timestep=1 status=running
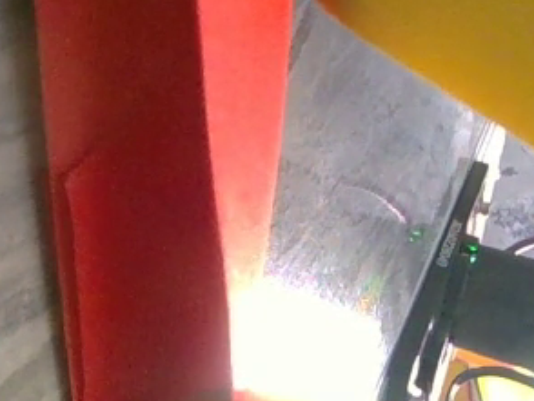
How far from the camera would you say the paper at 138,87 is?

61 millimetres

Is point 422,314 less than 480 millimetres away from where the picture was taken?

Yep

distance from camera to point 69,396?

77 millimetres

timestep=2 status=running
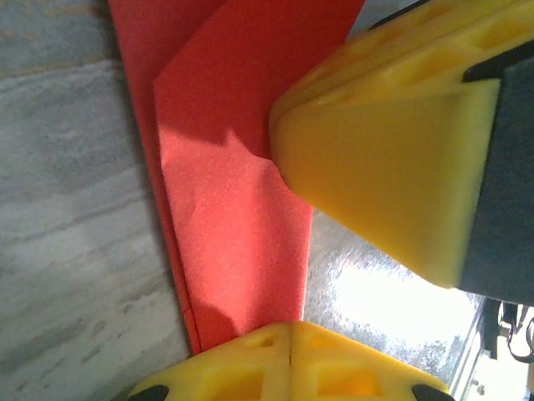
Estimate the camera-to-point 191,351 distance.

79 millimetres

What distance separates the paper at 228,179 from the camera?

75 millimetres

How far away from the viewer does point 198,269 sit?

74 millimetres

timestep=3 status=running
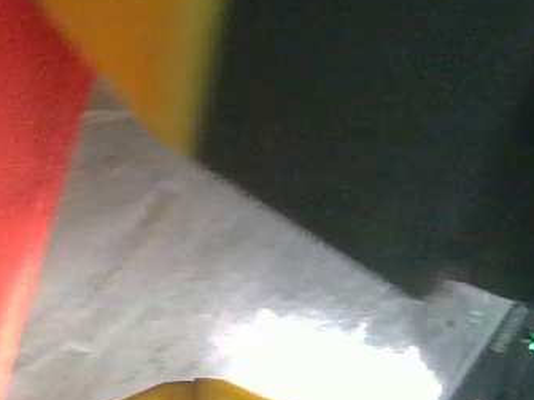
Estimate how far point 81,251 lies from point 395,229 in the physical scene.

61 millimetres

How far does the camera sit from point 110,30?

72 millimetres

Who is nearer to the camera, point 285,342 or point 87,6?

Point 87,6

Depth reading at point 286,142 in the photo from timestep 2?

75 millimetres

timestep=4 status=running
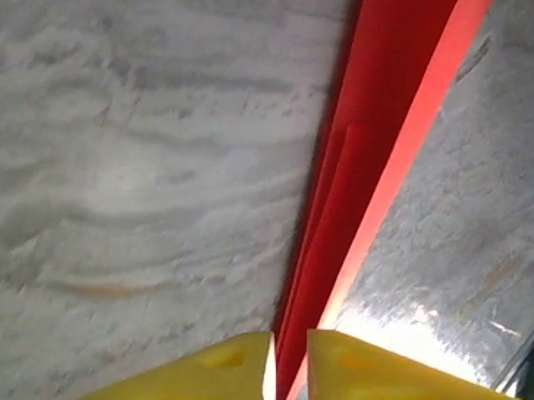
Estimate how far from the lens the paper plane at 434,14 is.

135 millimetres

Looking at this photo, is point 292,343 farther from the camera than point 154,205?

Yep

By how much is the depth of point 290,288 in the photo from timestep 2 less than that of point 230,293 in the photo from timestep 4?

37 millimetres

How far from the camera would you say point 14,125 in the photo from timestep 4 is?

82 millimetres

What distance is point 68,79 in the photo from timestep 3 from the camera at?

96 millimetres

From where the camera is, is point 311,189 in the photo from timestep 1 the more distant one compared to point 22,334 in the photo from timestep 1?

Yep

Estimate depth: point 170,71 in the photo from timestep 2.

64 millimetres

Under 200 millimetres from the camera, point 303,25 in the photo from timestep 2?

Yep

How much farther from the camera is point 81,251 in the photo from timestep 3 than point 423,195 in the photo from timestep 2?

49 millimetres

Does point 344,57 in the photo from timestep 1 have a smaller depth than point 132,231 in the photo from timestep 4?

Nope

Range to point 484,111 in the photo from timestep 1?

50 millimetres

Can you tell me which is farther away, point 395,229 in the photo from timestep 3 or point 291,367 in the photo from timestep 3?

Point 291,367 in the photo from timestep 3

